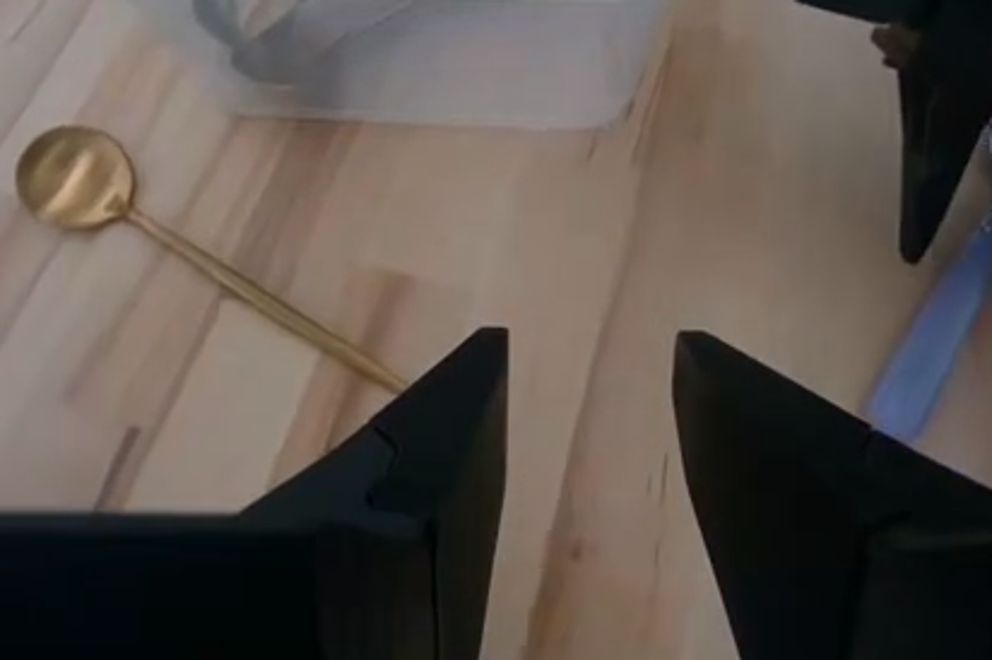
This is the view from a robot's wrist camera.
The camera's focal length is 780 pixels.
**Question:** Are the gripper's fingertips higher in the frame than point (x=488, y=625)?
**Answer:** Yes.

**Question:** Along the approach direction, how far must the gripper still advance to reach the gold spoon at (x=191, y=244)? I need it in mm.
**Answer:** The fingertips would draw even with the gold spoon at (x=191, y=244) after a forward move of 173 mm.

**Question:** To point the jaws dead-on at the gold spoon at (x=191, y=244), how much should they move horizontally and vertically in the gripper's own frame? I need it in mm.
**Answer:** To center the gold spoon at (x=191, y=244) on the tool axis, the gripper moves 137 mm to the left and 45 mm down.

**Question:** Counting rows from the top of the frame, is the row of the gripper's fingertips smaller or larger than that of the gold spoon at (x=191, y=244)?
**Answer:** The row number is larger for the gripper's fingertips.

